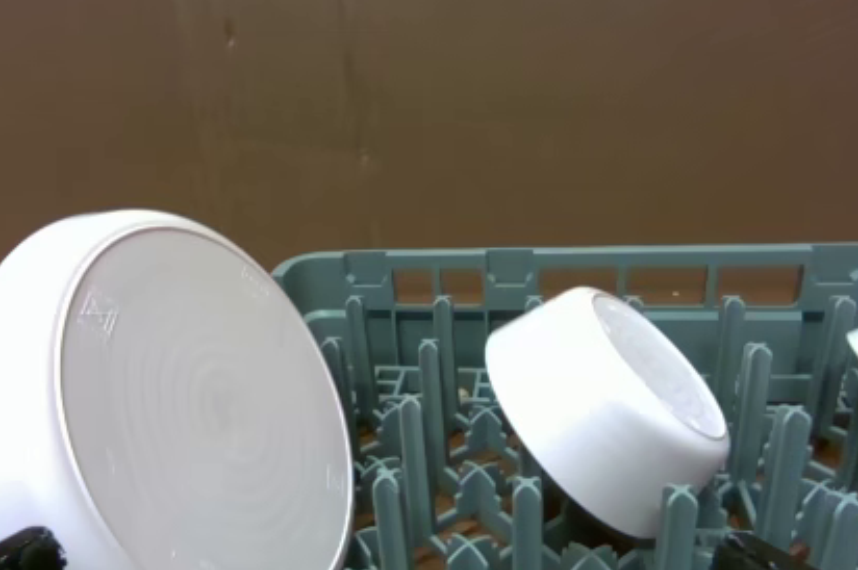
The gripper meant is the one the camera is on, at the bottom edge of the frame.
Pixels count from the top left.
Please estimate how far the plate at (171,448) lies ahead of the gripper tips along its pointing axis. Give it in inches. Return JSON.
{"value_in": 4.6}

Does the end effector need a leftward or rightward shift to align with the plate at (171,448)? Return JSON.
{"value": "left"}

